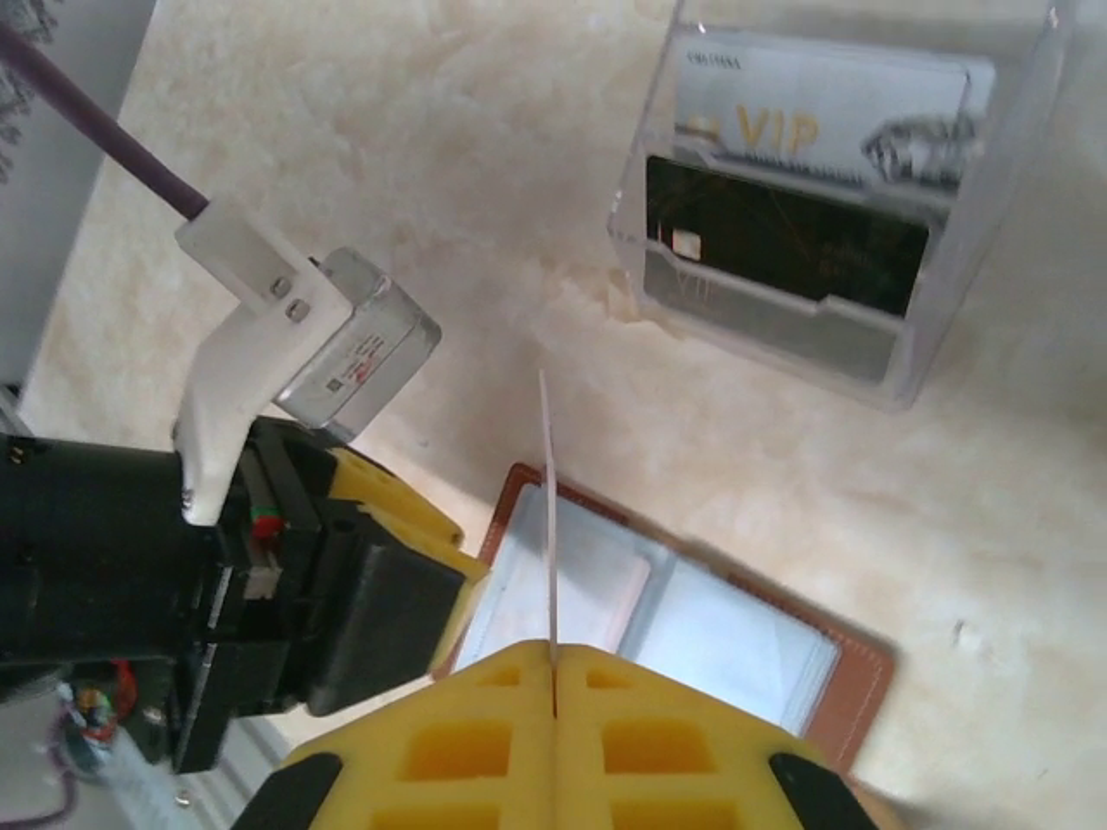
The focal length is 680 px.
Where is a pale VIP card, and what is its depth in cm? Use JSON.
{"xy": [855, 116], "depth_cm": 18.9}
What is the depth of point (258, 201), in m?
0.422
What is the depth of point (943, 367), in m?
0.212
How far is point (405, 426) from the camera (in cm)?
33.3
